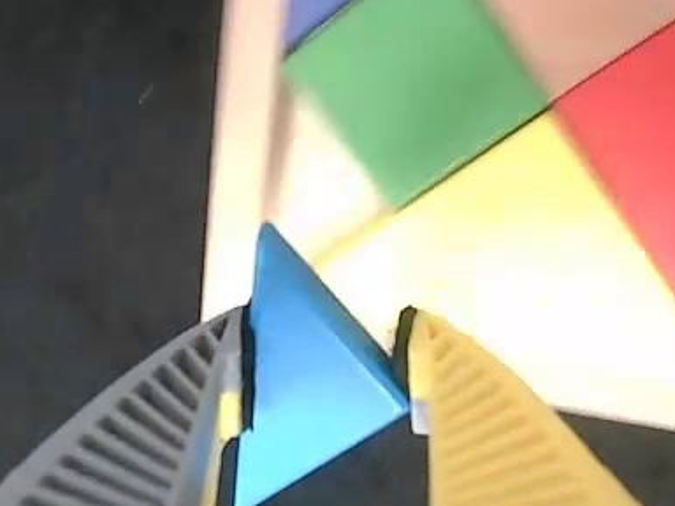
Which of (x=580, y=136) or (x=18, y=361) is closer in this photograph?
(x=580, y=136)

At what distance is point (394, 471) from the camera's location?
0.185 meters

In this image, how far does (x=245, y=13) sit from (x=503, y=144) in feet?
0.177

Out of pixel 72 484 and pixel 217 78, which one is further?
pixel 217 78

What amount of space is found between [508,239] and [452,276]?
13 mm

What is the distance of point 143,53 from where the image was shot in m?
0.158

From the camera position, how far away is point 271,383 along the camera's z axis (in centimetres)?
12.7

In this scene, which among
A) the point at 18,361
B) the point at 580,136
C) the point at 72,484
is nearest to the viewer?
the point at 72,484

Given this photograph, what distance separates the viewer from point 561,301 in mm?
160

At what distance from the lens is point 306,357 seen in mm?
125

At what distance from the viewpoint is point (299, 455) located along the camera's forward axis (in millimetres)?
130

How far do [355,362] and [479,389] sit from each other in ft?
0.068

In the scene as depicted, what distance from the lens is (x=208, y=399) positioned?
0.105m

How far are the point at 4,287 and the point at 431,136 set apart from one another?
104 millimetres

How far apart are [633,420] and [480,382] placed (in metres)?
0.070

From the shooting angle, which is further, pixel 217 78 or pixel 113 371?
pixel 113 371

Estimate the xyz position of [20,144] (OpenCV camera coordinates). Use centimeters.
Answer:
(-6.8, -2.3, 16.9)

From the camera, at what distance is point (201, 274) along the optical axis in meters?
0.174

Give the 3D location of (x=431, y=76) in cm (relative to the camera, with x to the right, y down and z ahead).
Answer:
(1.7, -3.2, 14.5)

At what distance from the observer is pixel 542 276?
0.160 m

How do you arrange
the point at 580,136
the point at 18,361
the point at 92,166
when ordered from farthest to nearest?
the point at 18,361, the point at 92,166, the point at 580,136

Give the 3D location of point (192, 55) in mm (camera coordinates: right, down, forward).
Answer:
(-29, -39, 156)
